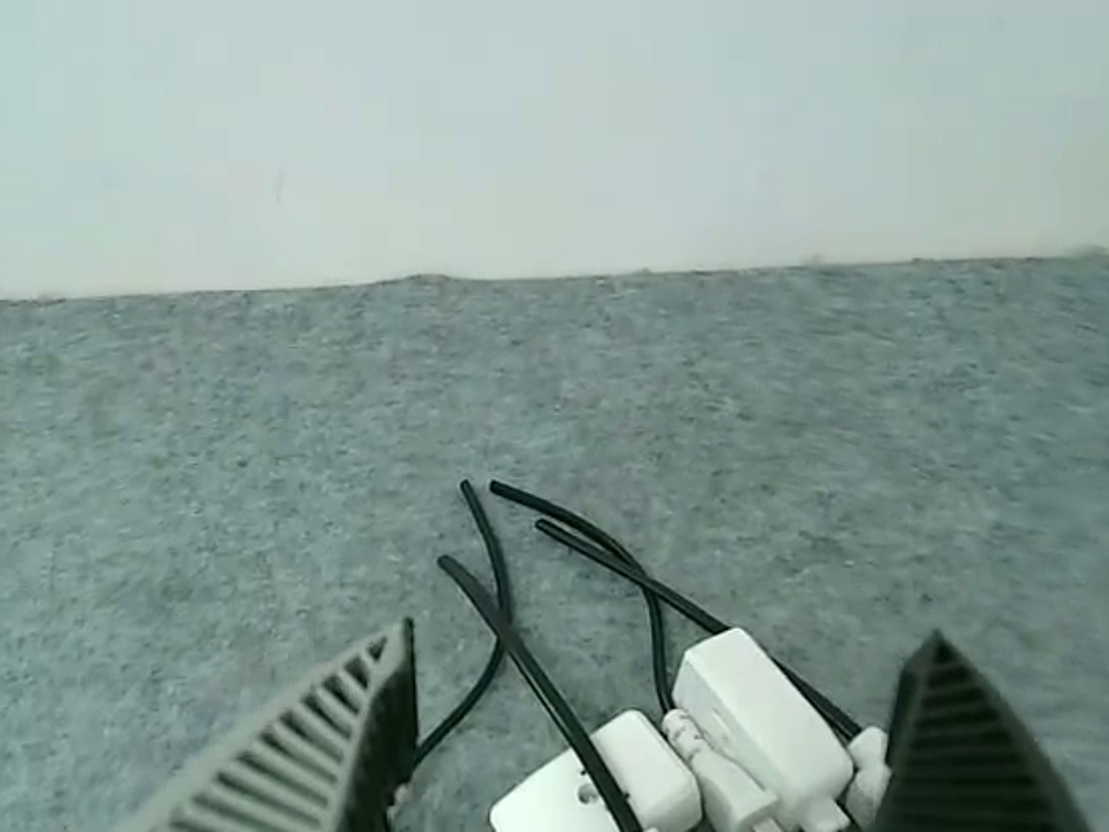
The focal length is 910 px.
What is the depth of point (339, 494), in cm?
30.8
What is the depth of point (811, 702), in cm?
24.0
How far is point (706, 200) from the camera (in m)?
0.392
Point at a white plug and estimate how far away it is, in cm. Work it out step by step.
Position in the image: (761, 736)
Endpoints: (737, 761), (810, 701)
Apparent size = sqrt((810 - 737)^2 + (761 - 701)^2) = 94 px
True size: about 2.4 cm
Distance from the camera = focal length * true size / apparent size = 910 * 2.4 / 94 = 23.2 cm
